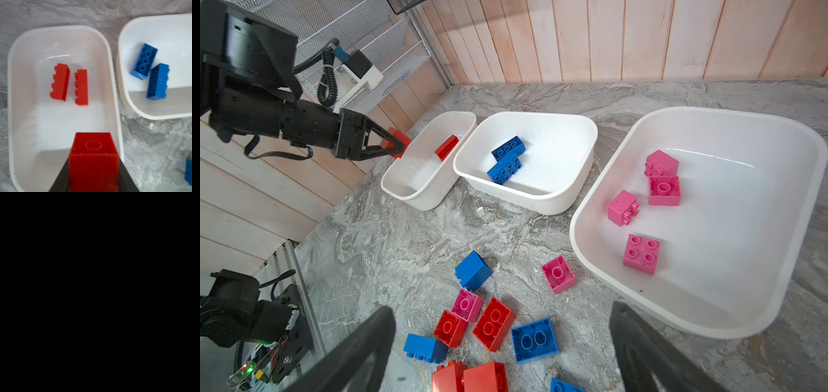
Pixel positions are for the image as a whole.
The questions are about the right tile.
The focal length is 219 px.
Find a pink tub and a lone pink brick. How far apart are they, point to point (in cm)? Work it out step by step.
Pink tub: pixel (710, 271), depth ≈ 23.4 cm
Lone pink brick: pixel (558, 274), depth ≈ 28.4 cm
Difference across the image ≈ 15.0 cm
Depth difference = 28.4 − 23.4 = 5.0 cm
Distance = √(difference across the image² + depth difference²) = √(15.0² + 5.0²) = 15.8 cm
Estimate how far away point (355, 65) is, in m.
0.321
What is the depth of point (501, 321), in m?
0.271
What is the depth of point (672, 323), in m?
0.181
